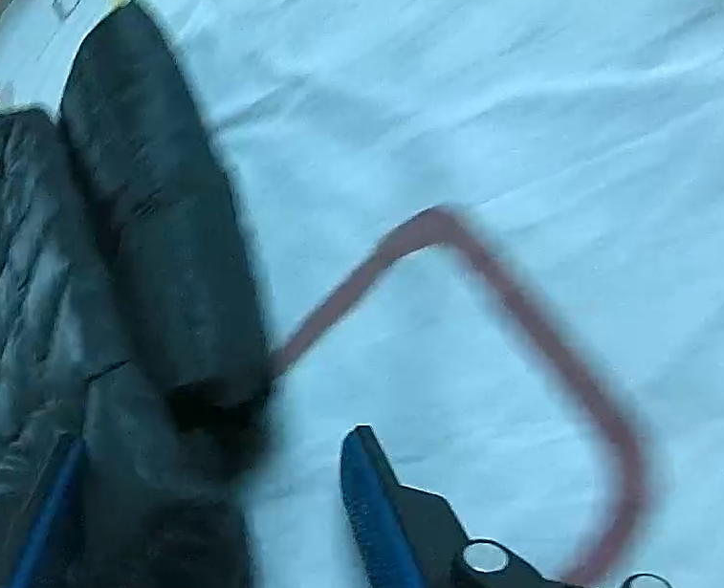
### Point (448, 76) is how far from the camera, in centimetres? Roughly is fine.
18 centimetres

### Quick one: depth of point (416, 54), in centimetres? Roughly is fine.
19 centimetres

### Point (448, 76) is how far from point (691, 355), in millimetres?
112 millimetres

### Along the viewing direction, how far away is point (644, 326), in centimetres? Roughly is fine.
12 centimetres

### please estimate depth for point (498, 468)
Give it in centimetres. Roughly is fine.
13 centimetres

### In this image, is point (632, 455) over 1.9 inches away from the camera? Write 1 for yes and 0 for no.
1

